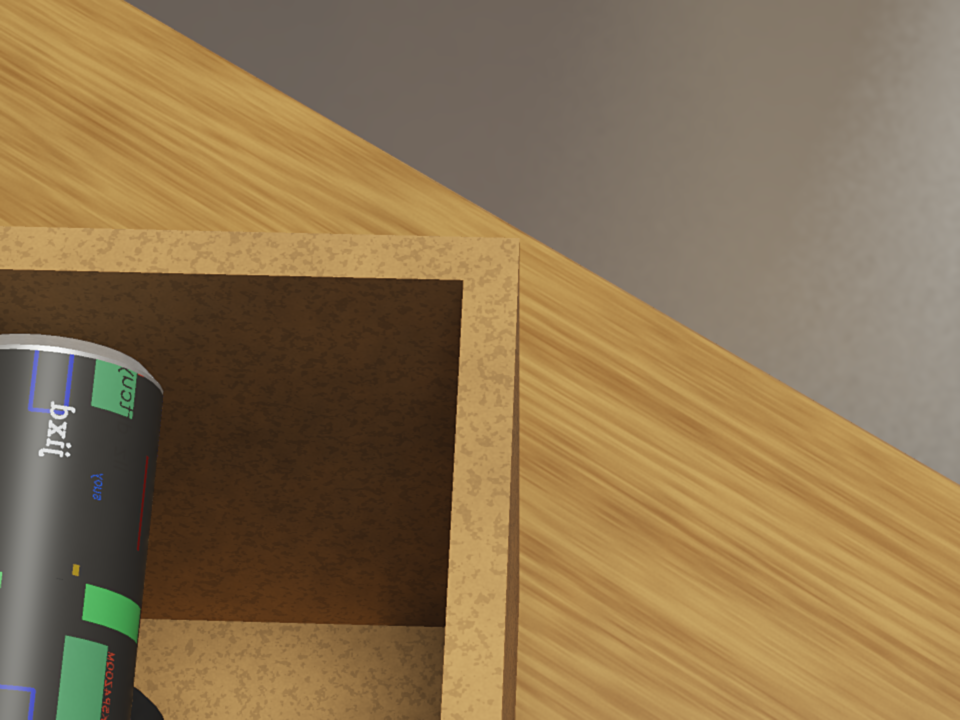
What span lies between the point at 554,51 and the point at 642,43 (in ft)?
0.19

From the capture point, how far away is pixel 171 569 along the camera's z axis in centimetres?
73.5

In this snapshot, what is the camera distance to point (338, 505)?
0.70 meters

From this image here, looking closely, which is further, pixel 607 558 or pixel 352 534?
pixel 607 558

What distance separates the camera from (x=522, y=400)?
804mm

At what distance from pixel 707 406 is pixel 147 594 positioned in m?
0.18

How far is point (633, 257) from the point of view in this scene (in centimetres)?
164.1

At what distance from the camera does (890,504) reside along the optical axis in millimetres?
781

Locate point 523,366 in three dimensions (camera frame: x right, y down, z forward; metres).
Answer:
(0.013, 0.002, 0.811)

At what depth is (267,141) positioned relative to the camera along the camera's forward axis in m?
0.86

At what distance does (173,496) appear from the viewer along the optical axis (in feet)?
2.31

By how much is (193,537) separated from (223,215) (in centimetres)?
15.7

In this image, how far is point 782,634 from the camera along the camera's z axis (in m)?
0.76

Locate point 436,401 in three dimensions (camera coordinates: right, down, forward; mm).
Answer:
(-11, 10, 661)

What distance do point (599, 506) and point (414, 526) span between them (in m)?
0.09

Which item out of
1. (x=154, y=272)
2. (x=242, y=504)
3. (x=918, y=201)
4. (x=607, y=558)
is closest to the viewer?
(x=154, y=272)

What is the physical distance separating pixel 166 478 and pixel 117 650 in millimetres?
120

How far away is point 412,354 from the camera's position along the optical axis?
645 millimetres

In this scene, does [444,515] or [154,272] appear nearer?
[154,272]

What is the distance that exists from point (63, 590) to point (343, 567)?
16.7 cm

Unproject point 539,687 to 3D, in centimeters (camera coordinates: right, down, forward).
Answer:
(1.7, 9.2, 74.8)

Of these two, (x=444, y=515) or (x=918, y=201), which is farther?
(x=918, y=201)

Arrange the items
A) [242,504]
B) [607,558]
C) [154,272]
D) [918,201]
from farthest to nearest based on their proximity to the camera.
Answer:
[918,201] > [607,558] > [242,504] > [154,272]
